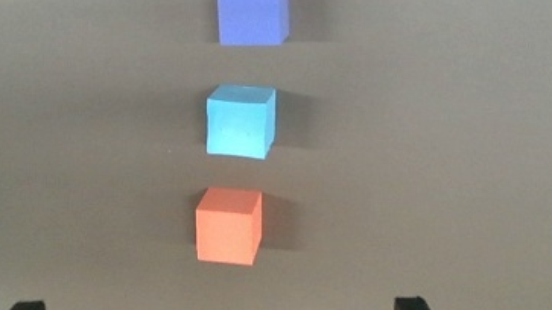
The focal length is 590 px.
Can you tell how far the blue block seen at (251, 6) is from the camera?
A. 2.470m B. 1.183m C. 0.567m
C

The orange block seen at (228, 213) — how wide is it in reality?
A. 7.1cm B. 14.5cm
A

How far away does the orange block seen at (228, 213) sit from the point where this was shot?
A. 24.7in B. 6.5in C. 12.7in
A

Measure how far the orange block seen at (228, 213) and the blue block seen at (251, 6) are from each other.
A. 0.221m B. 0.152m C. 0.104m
A

